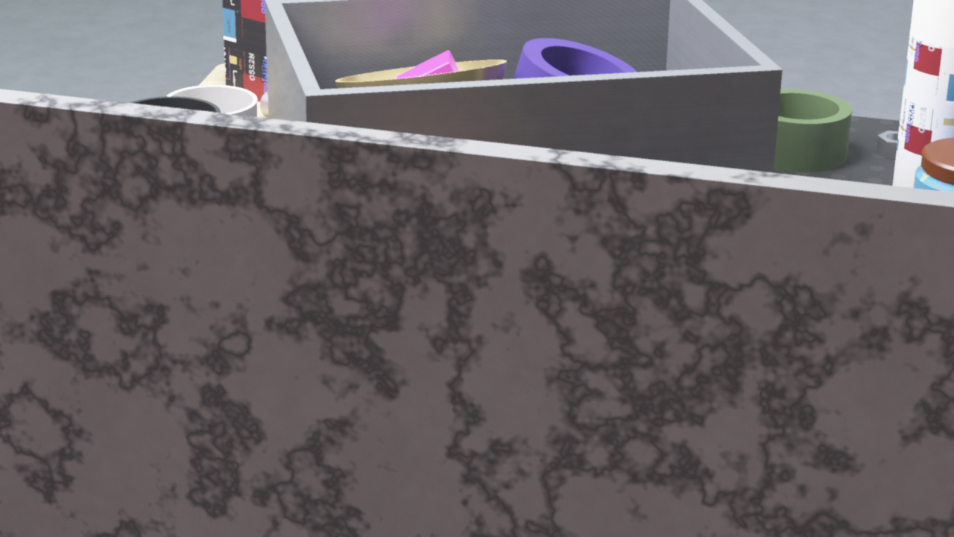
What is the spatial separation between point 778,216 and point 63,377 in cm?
44.0

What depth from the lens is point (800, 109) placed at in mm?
1843

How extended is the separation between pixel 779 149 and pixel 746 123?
261mm

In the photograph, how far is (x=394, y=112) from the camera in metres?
1.452

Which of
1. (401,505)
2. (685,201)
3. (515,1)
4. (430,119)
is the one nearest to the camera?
(685,201)

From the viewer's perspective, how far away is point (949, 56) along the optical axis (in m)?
1.643

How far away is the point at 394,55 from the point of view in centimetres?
169.6

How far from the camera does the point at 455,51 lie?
1.707 meters

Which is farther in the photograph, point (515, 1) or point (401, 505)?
point (515, 1)

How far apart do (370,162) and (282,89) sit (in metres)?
0.570

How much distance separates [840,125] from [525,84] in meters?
0.429

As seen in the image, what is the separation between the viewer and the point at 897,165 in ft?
5.637

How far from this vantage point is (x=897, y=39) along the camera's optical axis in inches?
178.12

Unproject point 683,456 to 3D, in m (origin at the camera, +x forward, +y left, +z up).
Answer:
(1.047, -0.113, -0.103)

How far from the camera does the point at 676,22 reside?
172.0 centimetres

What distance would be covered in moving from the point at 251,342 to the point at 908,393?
0.367 metres

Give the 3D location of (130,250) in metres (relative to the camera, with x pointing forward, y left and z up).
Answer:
(1.086, 0.197, 0.010)

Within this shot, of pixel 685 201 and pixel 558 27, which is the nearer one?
pixel 685 201

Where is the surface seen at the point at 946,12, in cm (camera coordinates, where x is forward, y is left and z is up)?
(163.0, -40.2, 21.9)

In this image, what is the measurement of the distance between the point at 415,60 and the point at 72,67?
2675mm

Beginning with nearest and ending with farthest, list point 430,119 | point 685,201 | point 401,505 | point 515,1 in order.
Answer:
point 685,201
point 401,505
point 430,119
point 515,1

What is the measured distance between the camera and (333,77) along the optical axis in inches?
66.60

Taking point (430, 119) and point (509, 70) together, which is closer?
point (430, 119)
